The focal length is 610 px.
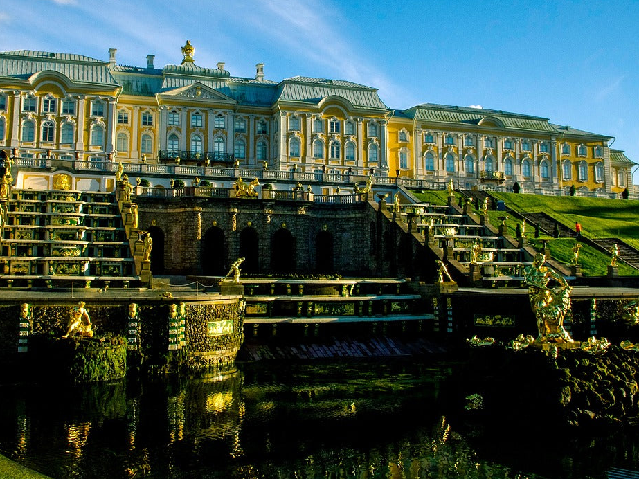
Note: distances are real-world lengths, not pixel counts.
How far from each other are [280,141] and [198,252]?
96.6ft

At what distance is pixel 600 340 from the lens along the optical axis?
20313 millimetres

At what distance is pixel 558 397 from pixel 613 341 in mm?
14889

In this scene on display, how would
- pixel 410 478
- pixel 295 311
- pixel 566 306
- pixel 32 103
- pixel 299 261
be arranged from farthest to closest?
pixel 32 103
pixel 299 261
pixel 295 311
pixel 566 306
pixel 410 478

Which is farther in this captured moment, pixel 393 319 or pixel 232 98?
pixel 232 98

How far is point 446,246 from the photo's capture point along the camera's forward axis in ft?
122

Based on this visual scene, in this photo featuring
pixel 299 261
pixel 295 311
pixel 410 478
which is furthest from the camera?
pixel 299 261

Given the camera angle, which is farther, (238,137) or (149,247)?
(238,137)

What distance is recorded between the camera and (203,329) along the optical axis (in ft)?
79.5

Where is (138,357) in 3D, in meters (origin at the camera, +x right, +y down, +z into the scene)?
(-6.80, 4.44, 22.50)

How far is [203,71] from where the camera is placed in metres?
70.3

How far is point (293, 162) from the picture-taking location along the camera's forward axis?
226ft

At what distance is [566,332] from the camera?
66.8 ft

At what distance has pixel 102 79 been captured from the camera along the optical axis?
63.7m

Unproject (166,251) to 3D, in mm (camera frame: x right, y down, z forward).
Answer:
(-10702, 844, 41986)

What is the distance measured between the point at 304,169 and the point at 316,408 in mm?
50874

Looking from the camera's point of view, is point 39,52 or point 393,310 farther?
point 39,52

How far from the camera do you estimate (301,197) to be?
4521 cm

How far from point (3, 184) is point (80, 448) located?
26399 millimetres

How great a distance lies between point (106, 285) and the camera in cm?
2908

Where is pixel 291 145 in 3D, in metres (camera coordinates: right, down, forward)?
(-3.25, -10.72, 69.06)

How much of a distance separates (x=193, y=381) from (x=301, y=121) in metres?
51.3

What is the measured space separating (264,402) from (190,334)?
551 centimetres
